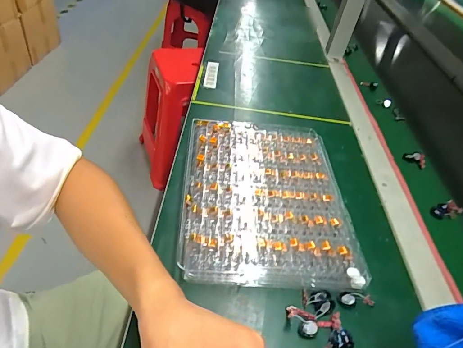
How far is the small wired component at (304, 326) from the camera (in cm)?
32.2
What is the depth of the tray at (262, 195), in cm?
43.7
